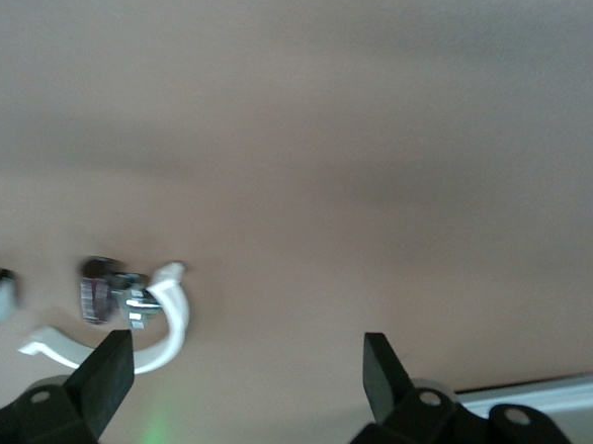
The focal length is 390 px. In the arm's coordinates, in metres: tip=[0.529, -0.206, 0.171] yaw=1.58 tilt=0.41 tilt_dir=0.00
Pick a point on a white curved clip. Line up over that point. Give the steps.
White curved clip: at (48, 342)
Where the gripper would land: (258, 177)
Error right in the picture ≈ -0.224 m
Error up in the picture ≈ -0.178 m
Picture right, in the arm's axes = (cos(yaw), sin(yaw)) = (cos(1.58), sin(1.58)) = (-0.009, 1.000)
Picture up, in the arm's axes = (-sin(yaw), cos(yaw)) = (-1.000, -0.009)
Move = error right × picture right + error up × picture up = -0.224 × (-0.009, 1.000) + (-0.178) × (-1.000, -0.009) = (0.180, -0.222) m
Target = tip + move = (0.529, -0.206) + (0.180, -0.222) = (0.709, -0.428) m
Distance to move = √(0.180² + (-0.222)²) = 0.286 m
Lined up already (within 0.02 m)? 0.286 ≥ 0.02, so no
